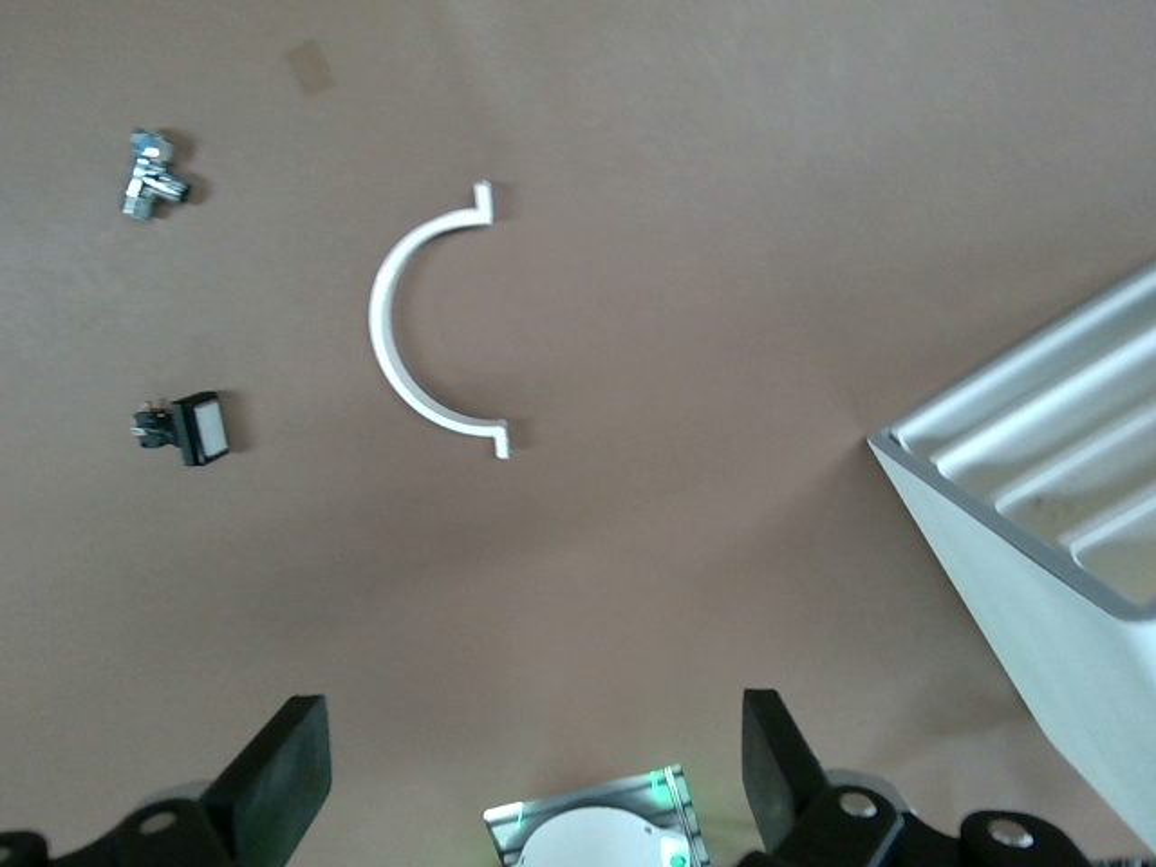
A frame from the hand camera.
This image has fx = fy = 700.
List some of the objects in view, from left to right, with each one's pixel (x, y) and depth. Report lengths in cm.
1. silver metal pipe fitting: [150, 179], 47.4 cm
2. white curved plastic handle: [383, 340], 50.6 cm
3. white metal tray: [1030, 479], 41.3 cm

